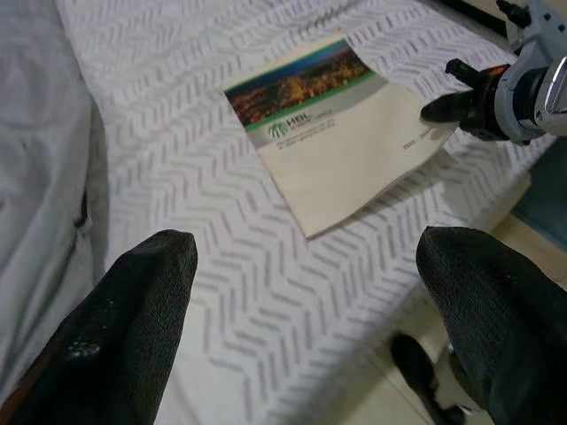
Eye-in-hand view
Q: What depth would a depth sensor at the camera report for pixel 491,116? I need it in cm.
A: 29.8 cm
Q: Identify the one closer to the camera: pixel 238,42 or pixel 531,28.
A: pixel 531,28
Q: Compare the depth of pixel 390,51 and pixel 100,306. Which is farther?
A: pixel 390,51
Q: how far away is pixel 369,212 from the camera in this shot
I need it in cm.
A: 40.0 cm
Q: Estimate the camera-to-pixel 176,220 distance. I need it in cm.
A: 39.9 cm
